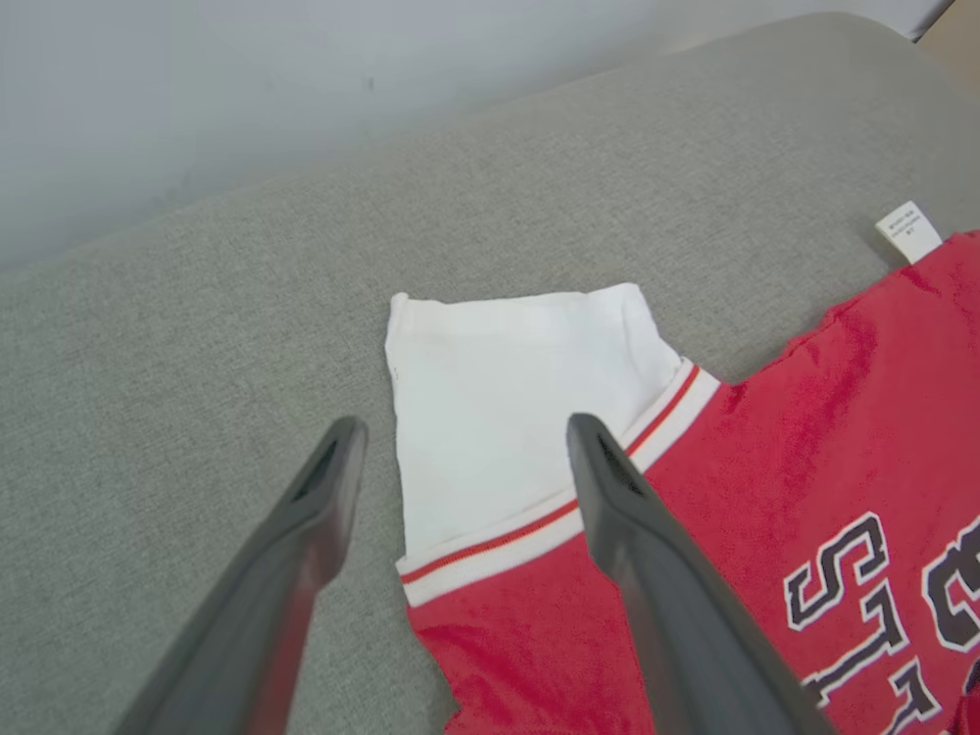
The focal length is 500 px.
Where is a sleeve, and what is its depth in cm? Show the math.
Pixel: (519, 389)
Endpoints: (396, 430), (652, 404)
Apparent size = sqrt((652 - 396)**2 + (430 - 404)**2) = 257 px
Real size ~ 11.0 cm
Depth = focal length * real size / apparent size = 500 * 11.0 / 257 = 21.4 cm
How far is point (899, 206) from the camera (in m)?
0.31
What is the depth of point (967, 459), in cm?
23.1
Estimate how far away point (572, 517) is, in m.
0.19
